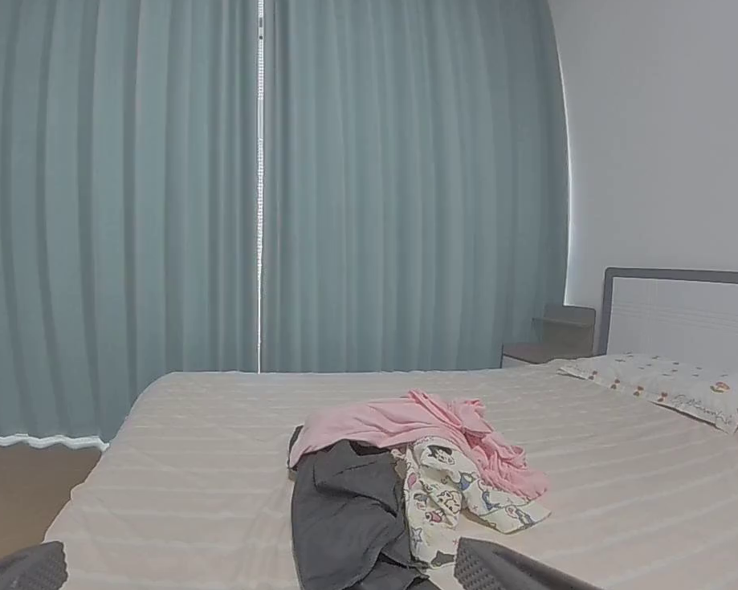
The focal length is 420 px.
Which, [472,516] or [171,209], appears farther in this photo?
[171,209]

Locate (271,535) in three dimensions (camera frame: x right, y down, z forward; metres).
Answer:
(-0.121, 0.326, 0.497)

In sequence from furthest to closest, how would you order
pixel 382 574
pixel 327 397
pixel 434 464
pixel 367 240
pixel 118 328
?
pixel 367 240
pixel 118 328
pixel 327 397
pixel 434 464
pixel 382 574

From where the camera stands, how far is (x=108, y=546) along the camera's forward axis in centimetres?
40.5

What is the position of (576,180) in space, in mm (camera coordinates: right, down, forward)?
(1121, -614, 2180)

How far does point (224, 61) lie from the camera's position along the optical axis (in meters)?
1.608

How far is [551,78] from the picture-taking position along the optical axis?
219.9cm

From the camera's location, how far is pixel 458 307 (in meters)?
2.021

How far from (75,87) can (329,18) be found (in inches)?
46.20

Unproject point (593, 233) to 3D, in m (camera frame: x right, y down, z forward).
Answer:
(1.150, -0.320, 2.082)

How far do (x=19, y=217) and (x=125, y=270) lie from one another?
543mm

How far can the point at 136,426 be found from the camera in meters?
0.835

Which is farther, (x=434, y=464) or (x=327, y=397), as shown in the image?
(x=327, y=397)

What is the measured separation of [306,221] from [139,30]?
113.5 cm

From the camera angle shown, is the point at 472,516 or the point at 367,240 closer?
the point at 472,516

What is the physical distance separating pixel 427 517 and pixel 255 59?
1827 mm

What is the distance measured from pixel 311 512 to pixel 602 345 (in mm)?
1872

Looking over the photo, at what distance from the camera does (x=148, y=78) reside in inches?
59.27

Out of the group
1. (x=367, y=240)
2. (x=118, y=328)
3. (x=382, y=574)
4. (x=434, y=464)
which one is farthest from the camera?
(x=367, y=240)

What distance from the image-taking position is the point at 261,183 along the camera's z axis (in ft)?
5.536

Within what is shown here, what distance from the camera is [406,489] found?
0.555 meters

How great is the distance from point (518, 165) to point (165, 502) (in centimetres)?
216.2

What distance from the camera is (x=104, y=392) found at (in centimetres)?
148.7
